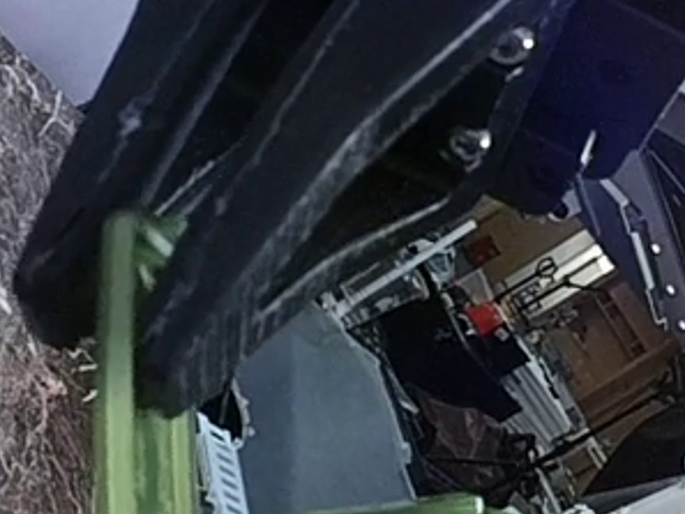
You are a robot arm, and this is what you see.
How far away from the viewer does point (116,450) sit?
A) 13.3 cm B) 7.3 cm
=> B
From the camera, how far is point (485,402)?
A) 380.0 cm B) 689.9 cm
=> A
Can you measure point (220,261) to point (455,328)?
A) 201.2 cm B) 354.4 cm C) 624.2 cm D) 1099.5 cm
=> B
Camera distance of point (455,328)?
A) 193.6 cm B) 356.8 cm
=> B
Tell me which of point (8,293) and point (485,395) sits nearer to the lens.
A) point (8,293) B) point (485,395)
=> A
